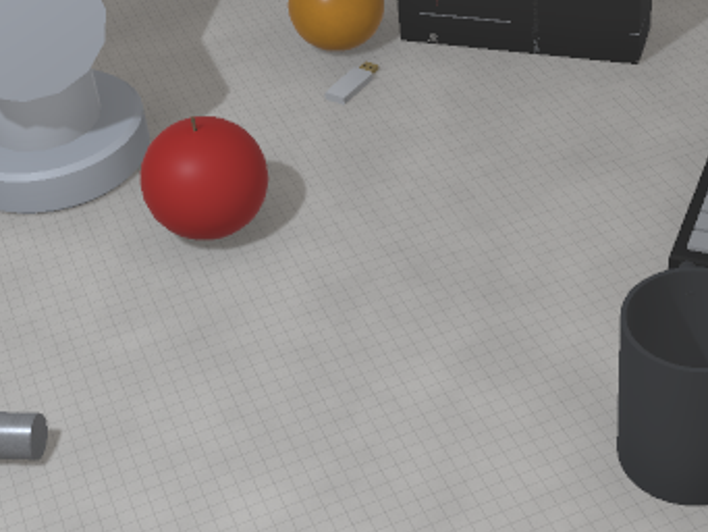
**Question:** What depth would a depth sensor at the camera report for the plug located at (351, 84)? No need to be exact.
**Answer:** ~110 centimeters

**Question:** What depth would a depth sensor at the camera report for the mug located at (694, 410)? No need to be exact.
**Answer:** ~73 centimeters

**Question:** What depth would a depth sensor at the camera report for the spot at (592, 341)? No need to be exact.
**Answer:** ~88 centimeters

